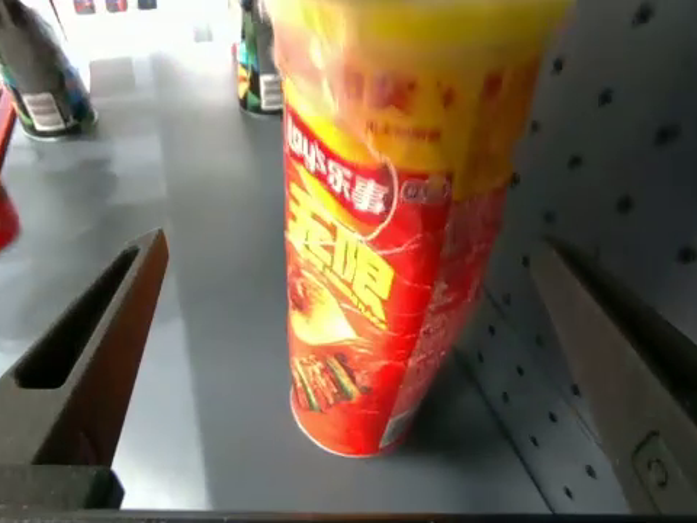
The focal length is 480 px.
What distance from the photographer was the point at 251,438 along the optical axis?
0.852ft

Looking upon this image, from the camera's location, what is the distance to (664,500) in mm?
79

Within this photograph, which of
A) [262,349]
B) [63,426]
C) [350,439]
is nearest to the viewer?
[63,426]

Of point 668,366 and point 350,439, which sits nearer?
point 668,366

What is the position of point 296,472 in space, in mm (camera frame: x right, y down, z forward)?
(-28, 112, 249)

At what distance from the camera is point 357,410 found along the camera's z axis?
0.653 feet

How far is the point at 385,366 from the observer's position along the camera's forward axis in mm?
172

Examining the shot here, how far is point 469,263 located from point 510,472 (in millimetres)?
165

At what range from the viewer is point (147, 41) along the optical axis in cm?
59.3

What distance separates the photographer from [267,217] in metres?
0.38

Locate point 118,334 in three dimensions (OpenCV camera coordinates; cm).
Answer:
(-4.5, 1.4, 8.9)

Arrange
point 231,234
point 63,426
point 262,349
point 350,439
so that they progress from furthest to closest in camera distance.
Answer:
point 231,234, point 262,349, point 350,439, point 63,426

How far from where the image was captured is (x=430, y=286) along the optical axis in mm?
142

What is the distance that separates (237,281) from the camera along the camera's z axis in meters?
0.34

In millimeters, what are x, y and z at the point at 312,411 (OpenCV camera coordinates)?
(-17, 71, 222)

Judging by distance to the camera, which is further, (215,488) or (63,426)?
(215,488)

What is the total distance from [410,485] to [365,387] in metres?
0.10

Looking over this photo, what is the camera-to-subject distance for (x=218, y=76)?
53.3 centimetres

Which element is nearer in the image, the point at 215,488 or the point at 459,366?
the point at 215,488

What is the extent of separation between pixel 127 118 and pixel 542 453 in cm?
45.6

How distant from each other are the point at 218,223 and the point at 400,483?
233mm

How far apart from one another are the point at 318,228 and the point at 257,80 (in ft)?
1.14

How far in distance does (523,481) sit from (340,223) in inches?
7.82
